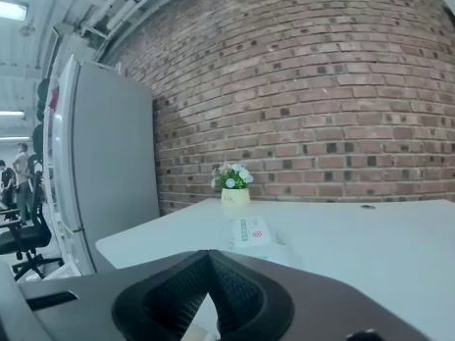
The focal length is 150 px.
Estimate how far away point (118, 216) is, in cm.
68.5
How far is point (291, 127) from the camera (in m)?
0.583
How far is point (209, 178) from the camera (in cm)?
80.5
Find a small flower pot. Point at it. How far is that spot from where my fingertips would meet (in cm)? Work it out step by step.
Where the fingertips would meet: pixel (205, 245), depth: about 10.7 cm
Small flower pot: pixel (230, 197), depth: about 60.0 cm
Forward = object depth - fingertip depth = 60.0 - 10.7 = 49.3 cm
Right of the fingertips: about 7.3 cm
Down from the fingertips: about 3.6 cm
Total distance = sqrt(forward^2 + right^2 + down^2) = sqrt(49.3^2 + 7.3^2 + 3.6^2) = 50.0 cm
